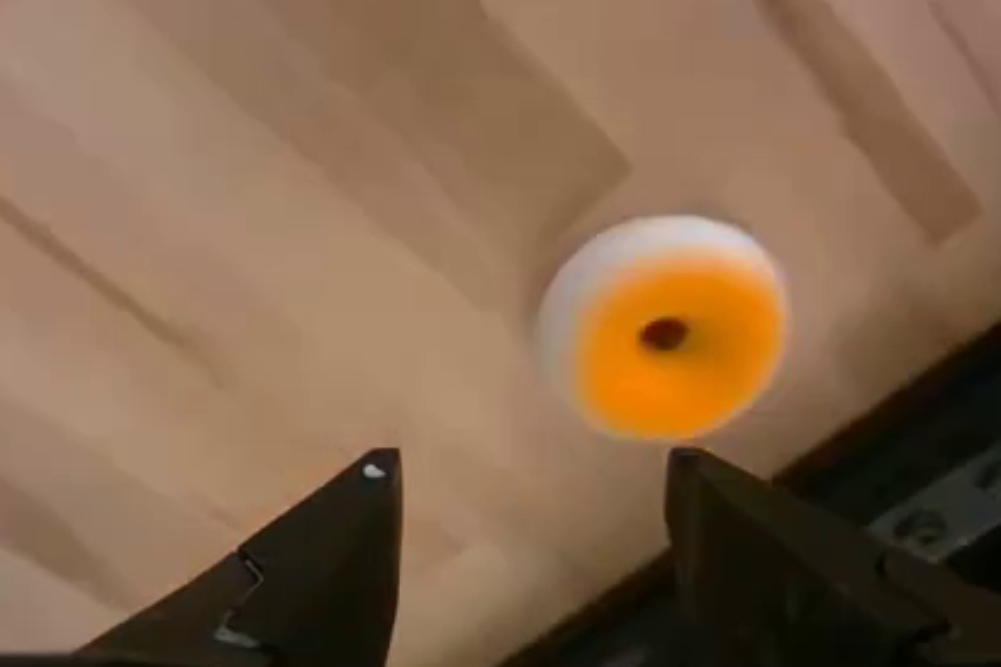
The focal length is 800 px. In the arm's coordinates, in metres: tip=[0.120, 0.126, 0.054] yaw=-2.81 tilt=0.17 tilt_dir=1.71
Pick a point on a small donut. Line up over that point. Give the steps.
Small donut: pixel (666, 303)
Where the gripper would land: (538, 302)
Gap right in the picture ≈ 0.024 m
Gap up in the picture ≈ 0.003 m
Picture right, in the arm's axes = (cos(yaw), sin(yaw)) = (cos(-2.81), sin(-2.81)) = (-0.946, -0.326)
Picture up, in the arm's axes = (-sin(yaw), cos(yaw)) = (0.326, -0.946)
Move = gap right × picture right + gap up × picture up = 0.024 × (-0.946, -0.326) + 0.003 × (0.326, -0.946) = (-0.022, -0.011) m
New position = tip + move = (0.120, 0.126) + (-0.022, -0.011) = (0.098, 0.115) m
Distance to move = √((-0.022)² + (-0.011)²) = 0.025 m
Already lined up (within 0.02 m)? 0.025 ≥ 0.02, so no
